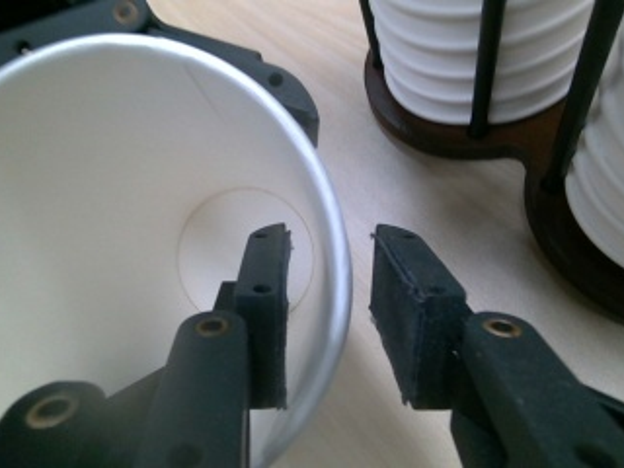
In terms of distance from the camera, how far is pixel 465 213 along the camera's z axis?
18.2cm

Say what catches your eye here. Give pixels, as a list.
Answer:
- cup [75, 195]

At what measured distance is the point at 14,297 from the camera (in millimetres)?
90

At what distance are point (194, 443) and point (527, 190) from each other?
16.7cm

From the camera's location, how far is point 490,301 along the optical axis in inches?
6.47

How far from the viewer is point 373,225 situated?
191 millimetres

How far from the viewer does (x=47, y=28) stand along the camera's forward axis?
11.1 cm

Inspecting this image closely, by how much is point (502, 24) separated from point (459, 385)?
112mm

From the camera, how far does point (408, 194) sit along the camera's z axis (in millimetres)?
193

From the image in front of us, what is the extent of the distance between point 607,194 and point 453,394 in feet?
0.31

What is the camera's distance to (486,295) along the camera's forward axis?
0.543 feet

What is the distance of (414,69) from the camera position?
0.17 meters

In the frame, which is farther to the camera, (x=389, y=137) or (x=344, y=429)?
(x=389, y=137)

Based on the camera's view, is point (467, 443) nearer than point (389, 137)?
Yes

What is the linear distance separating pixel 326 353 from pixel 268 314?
1.7 cm

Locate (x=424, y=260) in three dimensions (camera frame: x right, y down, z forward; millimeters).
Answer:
(22, 5, 86)

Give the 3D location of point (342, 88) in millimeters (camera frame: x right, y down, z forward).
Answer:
(16, -79, 230)
